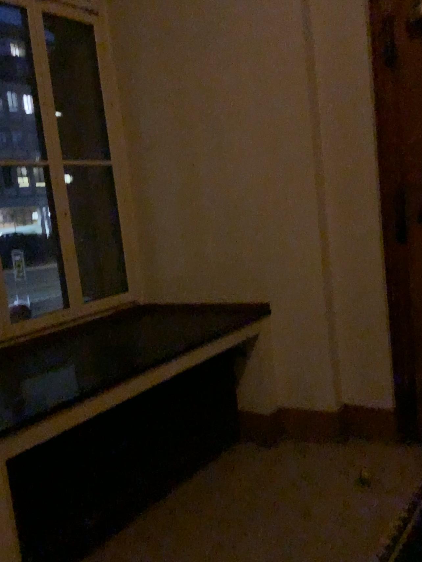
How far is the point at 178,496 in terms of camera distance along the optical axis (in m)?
3.02

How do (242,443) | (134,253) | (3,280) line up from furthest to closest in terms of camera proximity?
1. (134,253)
2. (242,443)
3. (3,280)

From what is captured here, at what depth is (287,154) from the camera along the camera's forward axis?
331cm

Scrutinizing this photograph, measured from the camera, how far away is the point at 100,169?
390 centimetres

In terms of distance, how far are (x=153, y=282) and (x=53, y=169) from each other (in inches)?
45.6

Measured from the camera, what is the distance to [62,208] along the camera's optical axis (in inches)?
127

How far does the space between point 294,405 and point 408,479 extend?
0.88 meters

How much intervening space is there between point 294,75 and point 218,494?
8.31 ft

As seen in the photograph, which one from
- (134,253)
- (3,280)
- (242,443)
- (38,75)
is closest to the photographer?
(3,280)

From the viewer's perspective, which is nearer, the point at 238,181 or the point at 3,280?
the point at 3,280

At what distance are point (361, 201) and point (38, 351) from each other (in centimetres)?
222

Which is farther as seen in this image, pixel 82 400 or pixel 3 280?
pixel 3 280

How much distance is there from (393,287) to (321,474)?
123 centimetres

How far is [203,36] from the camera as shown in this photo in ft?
11.3

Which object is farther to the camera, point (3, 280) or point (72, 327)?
point (72, 327)

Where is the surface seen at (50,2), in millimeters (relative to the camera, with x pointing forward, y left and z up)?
(3352, 1042, 1814)

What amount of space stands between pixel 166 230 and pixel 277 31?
1.54m

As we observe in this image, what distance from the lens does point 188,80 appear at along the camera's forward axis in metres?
3.55

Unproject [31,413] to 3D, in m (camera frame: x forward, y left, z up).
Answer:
(2.11, 0.72, -0.53)

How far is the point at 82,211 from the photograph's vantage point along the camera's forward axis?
13.4 feet

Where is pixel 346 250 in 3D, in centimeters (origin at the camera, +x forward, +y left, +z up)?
(340, -88, 20)

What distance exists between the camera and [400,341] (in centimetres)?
338

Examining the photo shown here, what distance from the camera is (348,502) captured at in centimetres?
278
